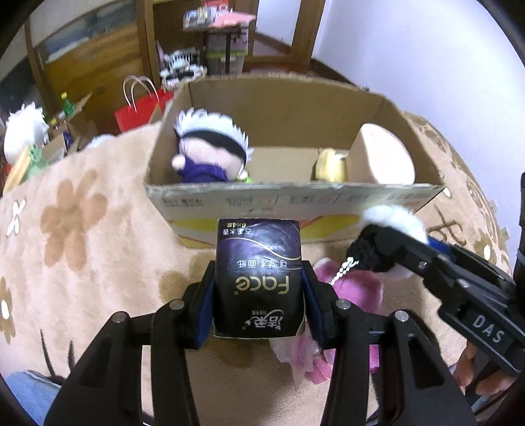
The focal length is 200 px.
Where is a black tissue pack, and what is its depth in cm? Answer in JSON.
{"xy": [258, 296], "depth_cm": 9.2}
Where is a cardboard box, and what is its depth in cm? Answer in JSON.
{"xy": [290, 116], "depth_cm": 22.2}
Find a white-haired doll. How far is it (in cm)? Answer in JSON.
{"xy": [214, 151], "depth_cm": 16.1}
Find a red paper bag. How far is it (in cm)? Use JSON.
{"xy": [134, 116], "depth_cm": 55.5}
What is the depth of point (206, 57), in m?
1.035
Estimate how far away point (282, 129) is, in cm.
24.1
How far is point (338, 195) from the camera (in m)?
0.122
